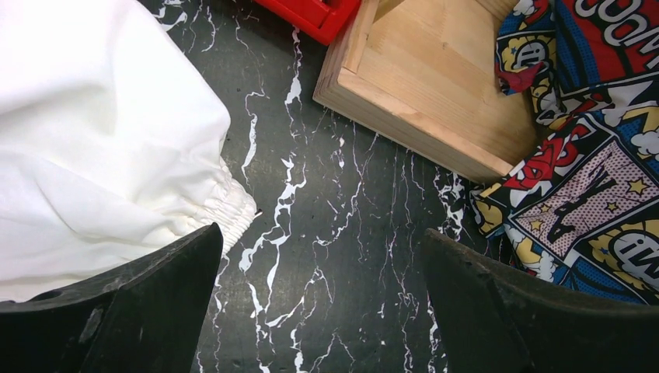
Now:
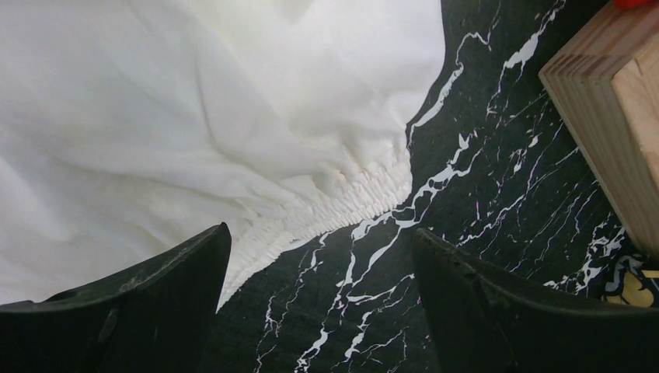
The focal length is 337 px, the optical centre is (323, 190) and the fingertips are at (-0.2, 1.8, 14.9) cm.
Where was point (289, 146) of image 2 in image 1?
[135, 212]
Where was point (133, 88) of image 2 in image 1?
out of view
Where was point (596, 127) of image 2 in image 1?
[366, 114]
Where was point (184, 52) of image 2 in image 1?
[24, 178]
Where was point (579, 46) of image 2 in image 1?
[323, 73]
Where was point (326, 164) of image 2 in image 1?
[173, 215]
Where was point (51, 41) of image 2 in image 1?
out of view
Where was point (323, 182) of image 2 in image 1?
[177, 228]
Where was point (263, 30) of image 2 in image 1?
[85, 145]
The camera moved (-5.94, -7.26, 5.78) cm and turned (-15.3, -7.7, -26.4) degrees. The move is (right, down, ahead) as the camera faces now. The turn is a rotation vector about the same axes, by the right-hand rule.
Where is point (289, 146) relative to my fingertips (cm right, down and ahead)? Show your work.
In image 1: (135, 212)
Lens distortion: small
Corrected for the turn = (135, 212) rotated by (15.3, 7.7, 26.4) degrees = (212, 50)
Parallax in y = 50 - 146 = -96 px
Pixels from centre = 50 - 190 = -140 px
Depth = (focal length * move down - pixels from centre * move ahead) / parallax = (337 * (-7.26) - (-140) * 5.78) / (-96) = (-2446.62 - (-809.2)) / (-96) = -1637.42 / (-96) = 17.1 cm
Right of the camera = (x - centre x) * depth / focal length = (289 - 323) * 17.1 / 337 = -1.7 cm
Down from the camera = (y - centre y) * depth / focal length = (146 - 190) * 17.1 / 337 = -2.2 cm
From the fingertips = (right, down, depth) - fingertips = (-1.7, -2.2, 17.1) - (-0.2, 1.8, 14.9) = (-1.5, -4.0, 2.2) cm
Between the fingers? no
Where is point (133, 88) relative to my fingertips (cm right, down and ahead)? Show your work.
In image 1: out of view, so can't triangulate
Estimated depth: about 14.2 cm
Right of the camera = (x - centre x) * depth / focal length = (133 - 323) * 14.2 / 337 = -8.0 cm
Down from the camera = (y - centre y) * depth / focal length = (88 - 190) * 14.2 / 337 = -4.3 cm
From the fingertips = (right, down, depth) - fingertips = (-8.0, -4.3, 14.2) - (-0.2, 1.8, 14.9) = (-7.8, -6.1, -0.7) cm
Between the fingers? no
